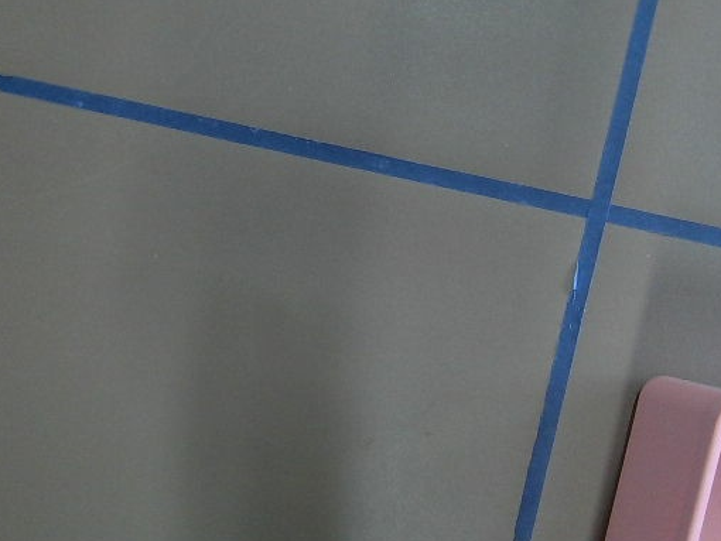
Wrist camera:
Tell me the distance from the camera to pixel (108, 89). I need it in centimetres.
Answer: 36.6 centimetres
Depth check: which is nearer the camera, pixel (693, 389) or pixel (185, 512)?
Answer: pixel (693, 389)
Give me the depth of pixel (461, 526). I need it in centimetres.
Answer: 35.7 centimetres
How far apart are pixel (532, 246) and pixel (405, 126) in real space, point to point in centimetres?
Answer: 9.5 centimetres
Pixel (405, 126) is how far from the camera in centimetres?
Answer: 35.7 centimetres
